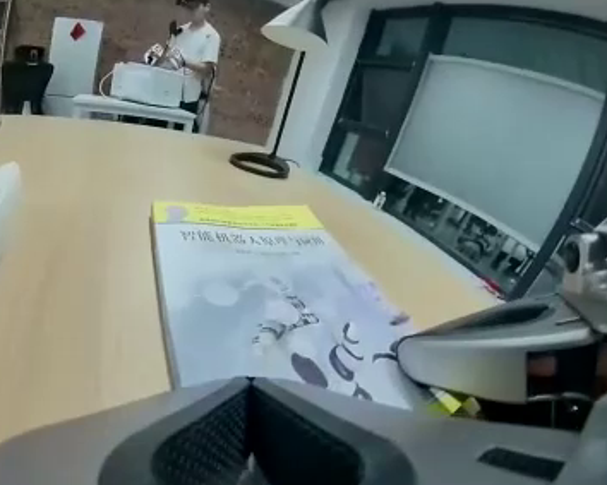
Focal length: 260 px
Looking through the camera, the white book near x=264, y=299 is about eighteen centimetres away.
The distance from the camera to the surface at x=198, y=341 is thirteen centimetres.
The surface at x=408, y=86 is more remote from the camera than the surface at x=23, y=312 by two hundred eighteen centimetres.
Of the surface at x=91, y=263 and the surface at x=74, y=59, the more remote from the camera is the surface at x=74, y=59.
